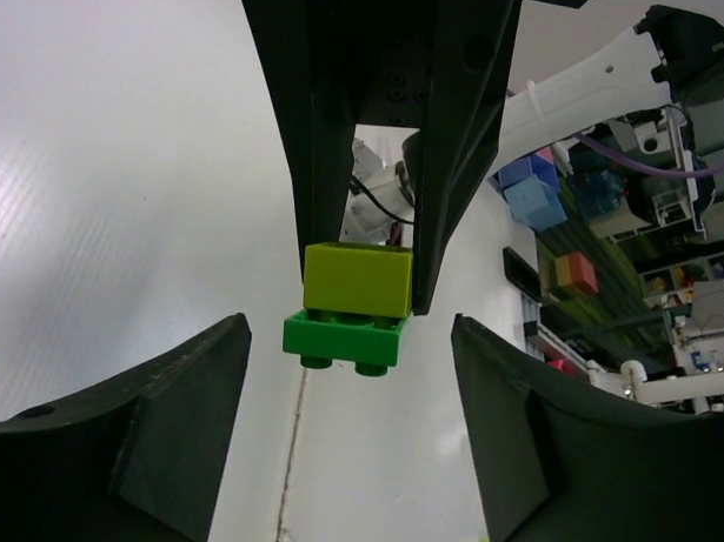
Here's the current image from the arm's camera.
What's the range from the camera to the surface at 531,509? (Unit: inches)
about 3.4 inches
What's the range from the camera to the surface at 261,489? (Unit: inches)
about 15.4 inches
What's the range from the camera to the surface at 114,45? (Unit: inches)
about 16.1 inches
What's the range from the camera to the surface at 604,315? (Unit: inches)
about 158.6 inches
